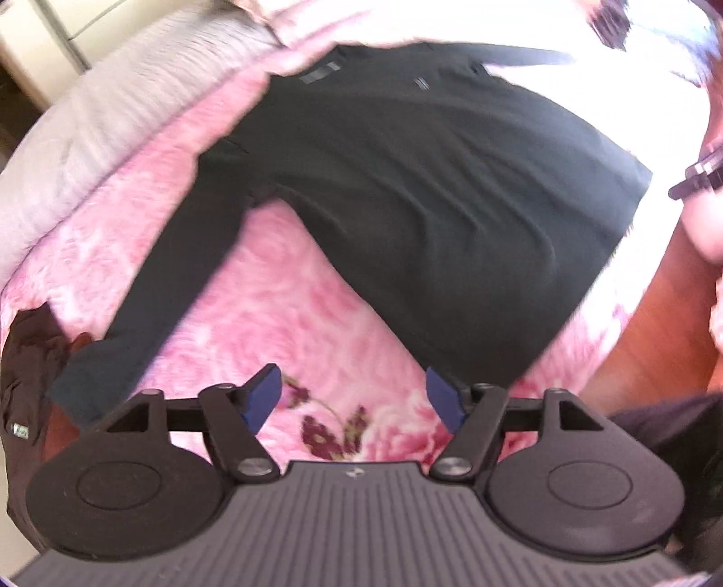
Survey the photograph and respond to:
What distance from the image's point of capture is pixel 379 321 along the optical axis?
1.061 feet

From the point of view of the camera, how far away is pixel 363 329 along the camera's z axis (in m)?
0.323

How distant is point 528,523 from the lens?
44 mm

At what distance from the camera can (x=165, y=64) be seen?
470mm

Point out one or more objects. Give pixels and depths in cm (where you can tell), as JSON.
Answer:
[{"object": "white ribbed cover", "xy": [118, 118], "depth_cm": 45.3}, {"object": "pink flowered blanket", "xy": [253, 325], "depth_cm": 34.2}, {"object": "dark brown garment", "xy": [27, 375]}, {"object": "black long-sleeved shirt", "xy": [407, 190], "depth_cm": 37.1}]

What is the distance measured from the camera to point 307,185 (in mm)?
394

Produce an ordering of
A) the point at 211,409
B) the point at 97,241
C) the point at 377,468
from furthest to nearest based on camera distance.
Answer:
1. the point at 97,241
2. the point at 211,409
3. the point at 377,468

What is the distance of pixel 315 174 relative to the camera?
399mm

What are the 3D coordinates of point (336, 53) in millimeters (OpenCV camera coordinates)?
(-49, -468, 502)

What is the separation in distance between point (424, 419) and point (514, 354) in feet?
0.335

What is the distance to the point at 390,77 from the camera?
1.526 ft

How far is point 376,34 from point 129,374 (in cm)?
75.6

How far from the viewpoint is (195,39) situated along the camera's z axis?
482 millimetres

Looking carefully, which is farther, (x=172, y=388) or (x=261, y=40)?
(x=261, y=40)

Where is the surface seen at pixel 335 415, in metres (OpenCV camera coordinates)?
(-0.024, 0.101, 0.295)

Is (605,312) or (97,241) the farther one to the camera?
(97,241)

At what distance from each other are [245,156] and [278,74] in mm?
249

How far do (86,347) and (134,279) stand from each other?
12.3cm
